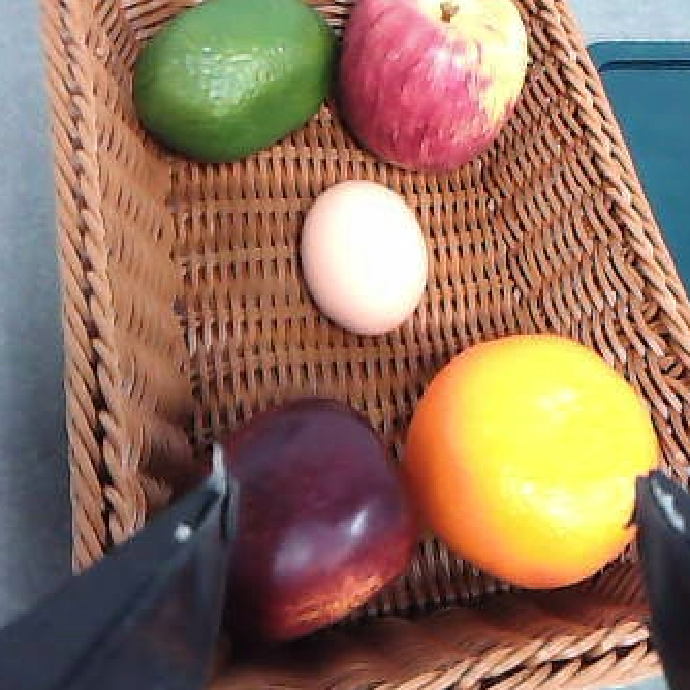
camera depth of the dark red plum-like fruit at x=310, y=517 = 9.6 inches
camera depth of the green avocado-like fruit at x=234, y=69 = 12.7 inches
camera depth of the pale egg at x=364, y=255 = 12.5 inches
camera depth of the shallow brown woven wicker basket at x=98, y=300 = 10.4 inches
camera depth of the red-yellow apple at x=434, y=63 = 13.0 inches
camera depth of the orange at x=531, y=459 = 10.6 inches
